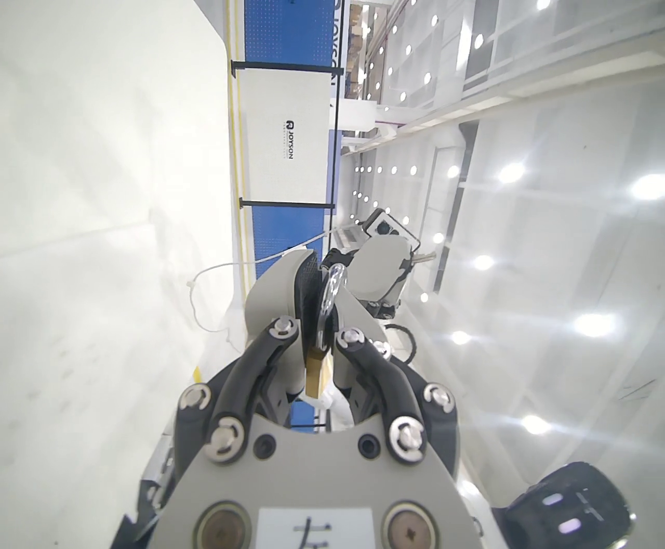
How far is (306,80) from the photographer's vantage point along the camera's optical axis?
99.24 inches

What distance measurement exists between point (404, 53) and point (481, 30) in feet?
9.66

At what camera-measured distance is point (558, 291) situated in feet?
16.62

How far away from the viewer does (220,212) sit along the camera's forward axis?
54.2 cm

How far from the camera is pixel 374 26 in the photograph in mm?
7955

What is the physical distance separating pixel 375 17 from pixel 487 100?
539.3 cm

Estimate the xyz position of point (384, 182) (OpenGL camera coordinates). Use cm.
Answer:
(236.6, 351.9, -945.7)

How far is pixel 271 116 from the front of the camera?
2.67m

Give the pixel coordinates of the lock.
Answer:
(314, 371)

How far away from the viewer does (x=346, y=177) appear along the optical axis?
912.4cm

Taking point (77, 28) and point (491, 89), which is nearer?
point (77, 28)

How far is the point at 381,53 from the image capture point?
8280 mm

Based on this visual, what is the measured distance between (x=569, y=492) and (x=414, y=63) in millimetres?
10871

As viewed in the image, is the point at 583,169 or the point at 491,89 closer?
the point at 583,169

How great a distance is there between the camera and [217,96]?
45.9 cm

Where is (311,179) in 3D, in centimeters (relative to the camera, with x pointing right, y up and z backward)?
(-13.4, 112.4, -291.0)

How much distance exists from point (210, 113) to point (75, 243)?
364 mm
